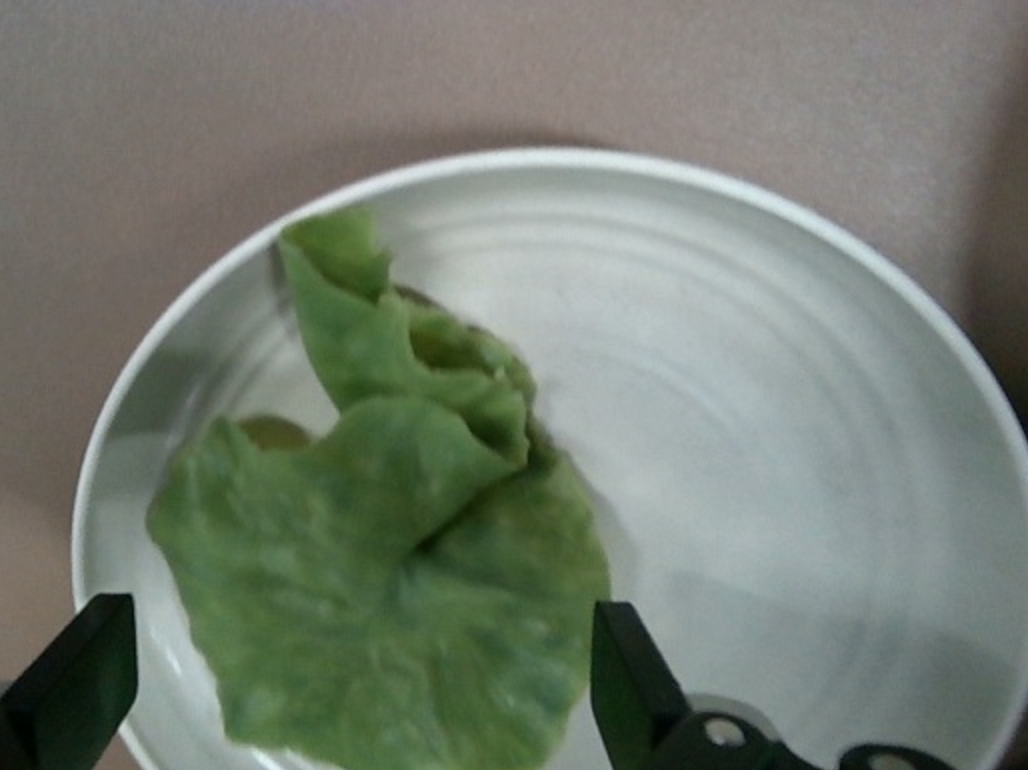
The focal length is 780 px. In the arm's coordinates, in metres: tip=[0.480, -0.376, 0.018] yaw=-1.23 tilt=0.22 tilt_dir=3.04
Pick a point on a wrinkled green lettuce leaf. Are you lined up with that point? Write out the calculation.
Wrinkled green lettuce leaf: at (393, 577)
Going straight down, the gripper lands at: (371, 612)
Error right in the image ≈ 0.006 m
Error up in the image ≈ 0.011 m
Image right, in the arm's axes = (cos(yaw), sin(yaw)) = (cos(-1.23), sin(-1.23)) = (0.334, -0.942)
Image up, in the arm's axes = (-sin(yaw), cos(yaw)) = (0.942, 0.334)
Move = error right × image right + error up × image up = 0.006 × (0.334, -0.942) + 0.011 × (0.942, 0.334) = (0.012, -0.002) m
Goal = tip + move = (0.480, -0.376) + (0.012, -0.002) = (0.492, -0.378) m
Distance to move = √(0.012² + (-0.002)²) = 0.012 m
Lined up (within 0.02 m)? 0.012 < 0.02, so yes
